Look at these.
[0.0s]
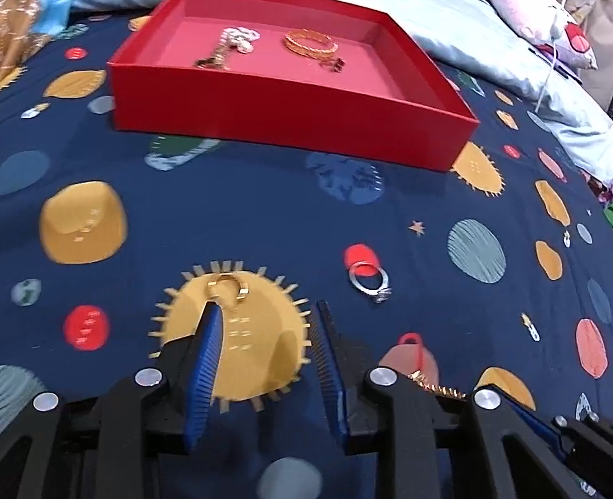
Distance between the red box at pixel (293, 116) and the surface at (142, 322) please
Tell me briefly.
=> About 141 mm apart.
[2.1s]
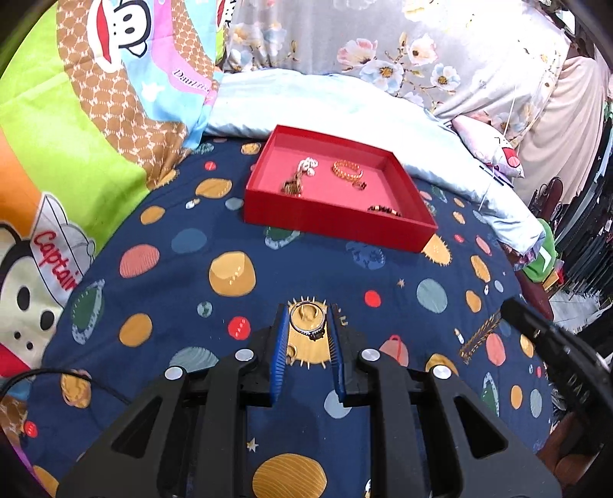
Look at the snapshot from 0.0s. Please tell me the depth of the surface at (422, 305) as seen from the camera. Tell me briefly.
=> Close to 178 mm.
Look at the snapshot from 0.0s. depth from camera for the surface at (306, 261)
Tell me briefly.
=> Around 175 mm.
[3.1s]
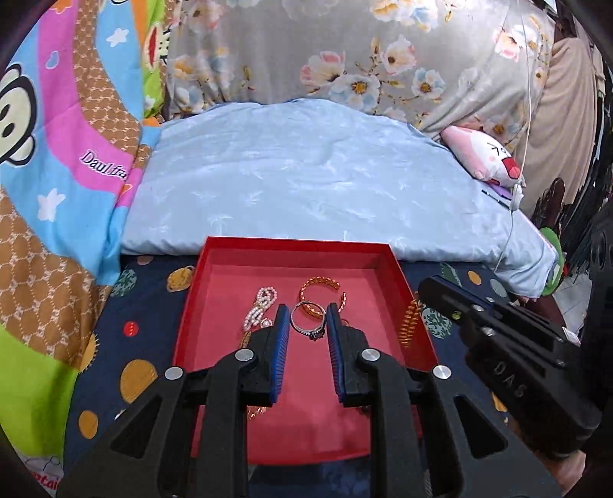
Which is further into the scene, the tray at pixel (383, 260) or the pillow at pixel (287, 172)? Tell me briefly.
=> That would be the pillow.
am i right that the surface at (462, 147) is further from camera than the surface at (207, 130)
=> Yes
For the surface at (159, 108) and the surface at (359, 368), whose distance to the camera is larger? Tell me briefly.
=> The surface at (159, 108) is the farther one.
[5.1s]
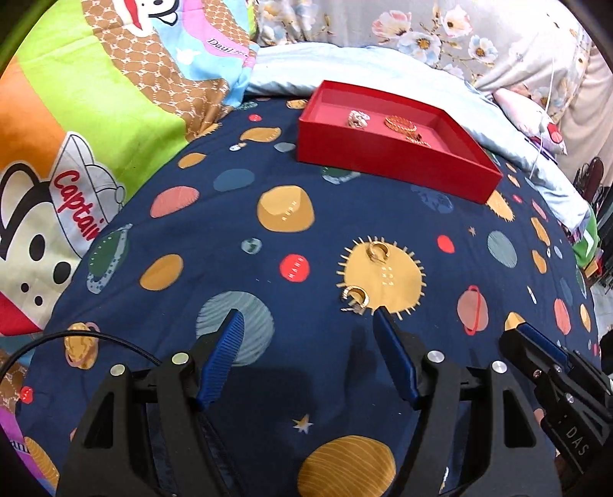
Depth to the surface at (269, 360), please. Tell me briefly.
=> About 121 mm.
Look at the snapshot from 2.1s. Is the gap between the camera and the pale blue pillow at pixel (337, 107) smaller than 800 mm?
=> Yes
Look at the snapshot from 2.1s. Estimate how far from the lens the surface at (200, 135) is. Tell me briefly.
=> Close to 387 mm.
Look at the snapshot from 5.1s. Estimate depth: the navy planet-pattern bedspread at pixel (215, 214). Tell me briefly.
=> Looks like 182 mm.
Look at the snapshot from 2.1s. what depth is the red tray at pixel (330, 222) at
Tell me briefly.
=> The red tray at pixel (330, 222) sits about 268 mm away.
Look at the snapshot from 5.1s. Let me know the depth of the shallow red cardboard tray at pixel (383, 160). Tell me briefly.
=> I'd say 219 mm.
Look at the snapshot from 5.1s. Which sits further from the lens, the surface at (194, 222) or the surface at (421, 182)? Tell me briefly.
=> It's the surface at (421, 182).
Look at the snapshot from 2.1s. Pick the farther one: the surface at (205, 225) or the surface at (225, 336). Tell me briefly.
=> The surface at (205, 225) is more distant.
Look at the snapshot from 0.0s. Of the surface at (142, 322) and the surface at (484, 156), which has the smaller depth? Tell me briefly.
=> The surface at (142, 322), I think.
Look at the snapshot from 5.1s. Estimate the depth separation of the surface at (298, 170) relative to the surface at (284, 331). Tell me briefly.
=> Estimated 95 mm.
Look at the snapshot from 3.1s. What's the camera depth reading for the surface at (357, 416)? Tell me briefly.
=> It's 182 mm away.
